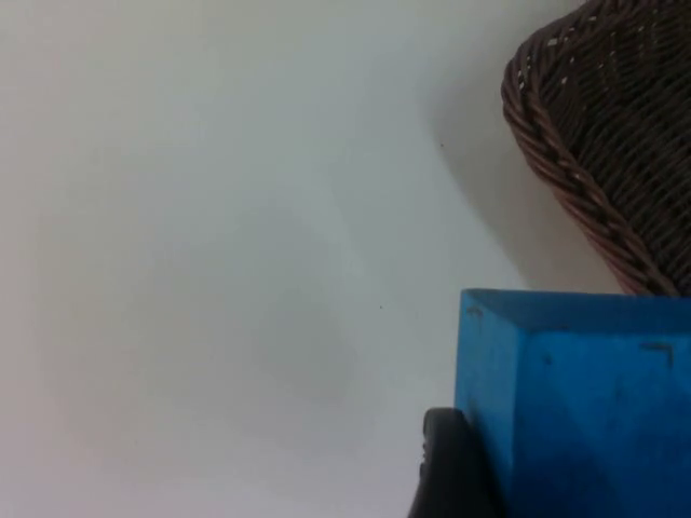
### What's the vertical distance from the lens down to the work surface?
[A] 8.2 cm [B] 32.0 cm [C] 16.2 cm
B

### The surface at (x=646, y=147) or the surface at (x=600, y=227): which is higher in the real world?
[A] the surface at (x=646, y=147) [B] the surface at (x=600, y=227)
B

